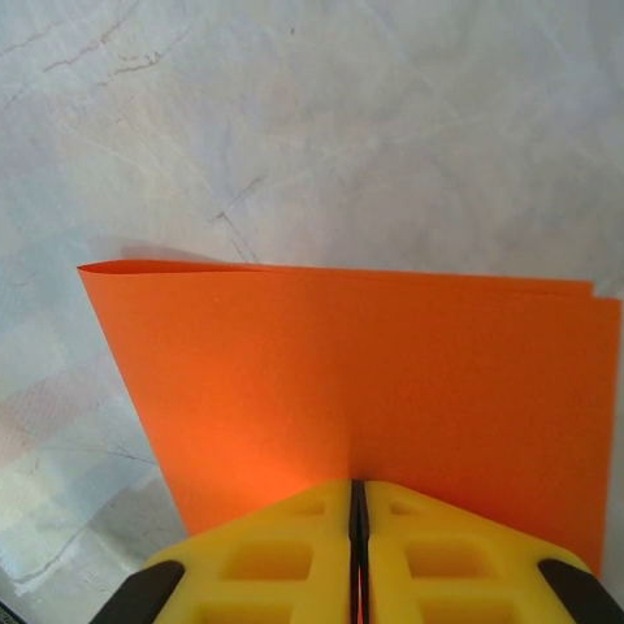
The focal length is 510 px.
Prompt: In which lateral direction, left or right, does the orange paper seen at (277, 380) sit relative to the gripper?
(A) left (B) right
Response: (A) left

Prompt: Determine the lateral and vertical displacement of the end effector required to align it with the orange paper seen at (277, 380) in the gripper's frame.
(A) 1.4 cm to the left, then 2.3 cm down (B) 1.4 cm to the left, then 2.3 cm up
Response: (B) 1.4 cm to the left, then 2.3 cm up

